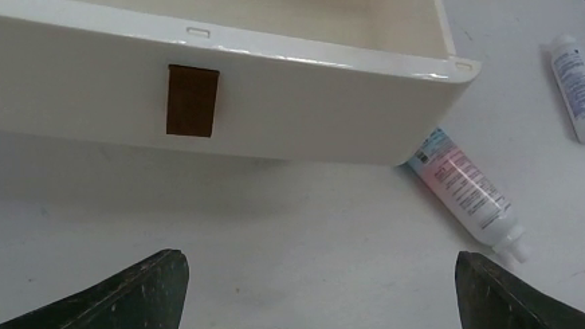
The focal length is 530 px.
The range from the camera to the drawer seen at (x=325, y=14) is 334mm.
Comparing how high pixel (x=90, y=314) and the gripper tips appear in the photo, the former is lower.
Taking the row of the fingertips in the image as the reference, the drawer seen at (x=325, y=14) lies above it.
